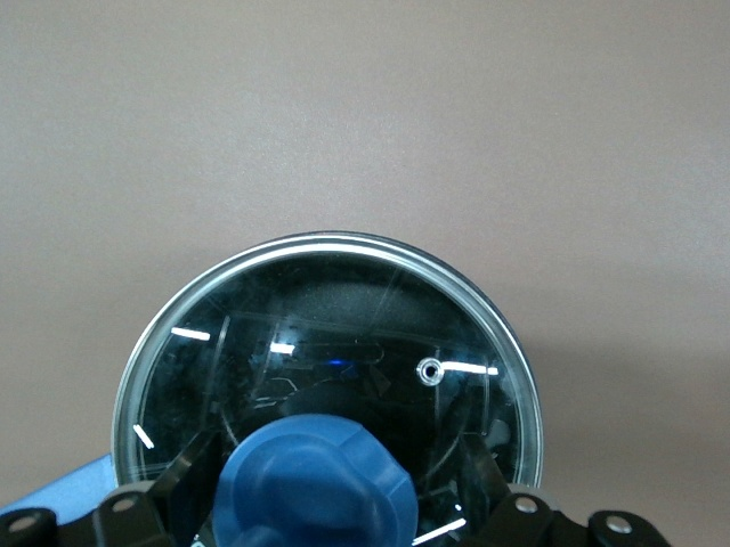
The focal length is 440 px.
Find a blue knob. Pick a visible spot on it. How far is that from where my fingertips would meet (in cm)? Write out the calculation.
Where the fingertips would meet: at (340, 445), depth ≈ 16.4 cm
Blue knob: at (310, 481), depth ≈ 13.3 cm
Forward = object depth - fingertip depth = 13.3 - 16.4 = -3.1 cm
Right of the fingertips ≈ -0.7 cm
Down from the fingertips ≈ -0.1 cm
Total distance = sqrt(forward^2 + right^2 + down^2) = sqrt((-3.1)^2 + (-0.7)^2 + (-0.1)^2) = 3.2 cm
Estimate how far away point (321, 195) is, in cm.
25.6
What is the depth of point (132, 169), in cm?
25.5
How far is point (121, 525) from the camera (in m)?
0.10
